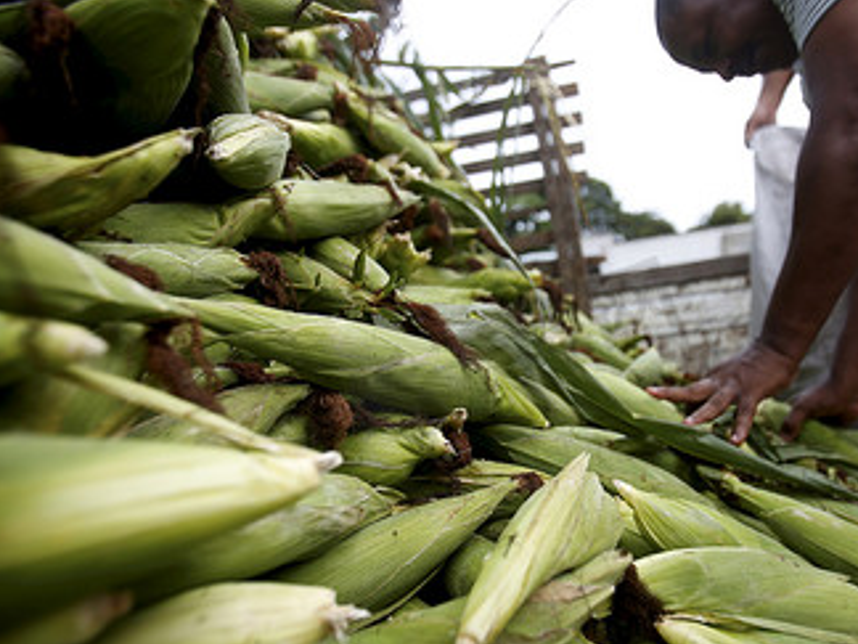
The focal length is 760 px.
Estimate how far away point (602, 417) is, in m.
0.63
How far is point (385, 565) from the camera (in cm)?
46.4
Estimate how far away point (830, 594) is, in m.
0.50
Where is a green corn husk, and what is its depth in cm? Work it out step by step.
Location: (372, 361)
Endpoints: (189, 303), (544, 420)
Apparent size = √((544 − 189)² + (420 − 303)²) = 374 px
Real size ≈ 26.0 cm
Depth = focal length × real size / apparent size = 760 × 26.0 / 374 = 52.8 cm
